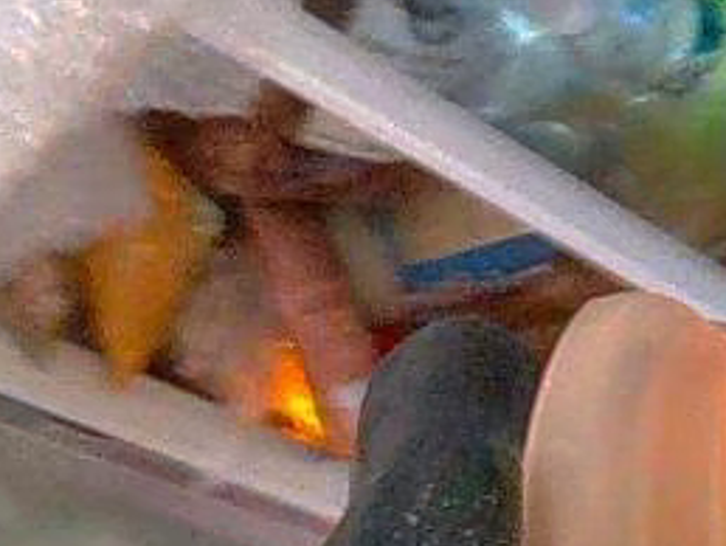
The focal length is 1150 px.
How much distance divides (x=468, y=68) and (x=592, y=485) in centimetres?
43.0

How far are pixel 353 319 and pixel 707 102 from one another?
20.6cm

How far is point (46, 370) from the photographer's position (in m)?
0.530

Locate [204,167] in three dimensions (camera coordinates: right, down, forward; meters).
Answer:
(-0.065, -0.044, 0.508)

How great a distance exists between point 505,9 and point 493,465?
1.458 ft

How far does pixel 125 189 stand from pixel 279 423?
13.4 centimetres

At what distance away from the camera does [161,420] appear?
1.782ft

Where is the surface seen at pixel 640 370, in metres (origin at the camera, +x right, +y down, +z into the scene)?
(0.024, 0.009, 0.097)

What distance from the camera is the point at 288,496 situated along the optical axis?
1.958 ft

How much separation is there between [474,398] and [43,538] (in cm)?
58.9

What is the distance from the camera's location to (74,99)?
0.866ft

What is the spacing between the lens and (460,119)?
0.410 meters

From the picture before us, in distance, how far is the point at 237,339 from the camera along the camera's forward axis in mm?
537

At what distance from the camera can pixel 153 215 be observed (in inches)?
19.97

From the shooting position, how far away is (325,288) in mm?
538

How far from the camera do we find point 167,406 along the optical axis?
1.756 ft

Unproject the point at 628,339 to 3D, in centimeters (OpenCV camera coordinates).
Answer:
(2.4, 0.6, 10.2)
